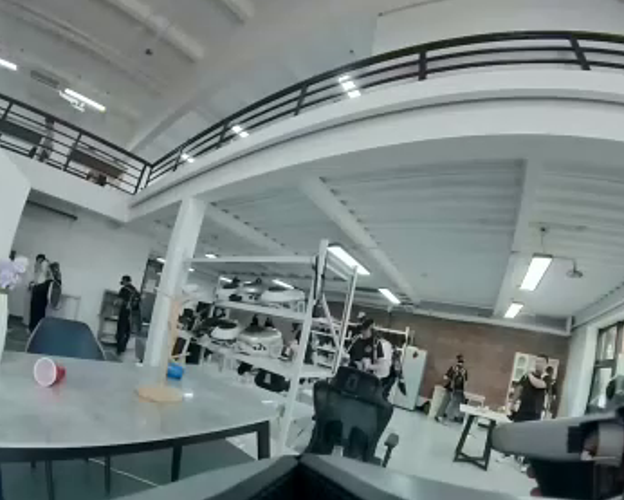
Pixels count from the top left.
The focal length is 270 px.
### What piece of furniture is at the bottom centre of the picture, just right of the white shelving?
A black office chair

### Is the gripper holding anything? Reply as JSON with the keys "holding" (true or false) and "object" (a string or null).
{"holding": false, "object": null}

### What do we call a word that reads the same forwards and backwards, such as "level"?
A word that reads the same in both directions is called a palindrome.

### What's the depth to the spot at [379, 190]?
2.92 m

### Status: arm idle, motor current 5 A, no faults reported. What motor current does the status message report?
5 A

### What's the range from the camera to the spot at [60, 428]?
0.32 m

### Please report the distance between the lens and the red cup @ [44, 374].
0.48 m

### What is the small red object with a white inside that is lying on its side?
It is a cup tipped over on the table.

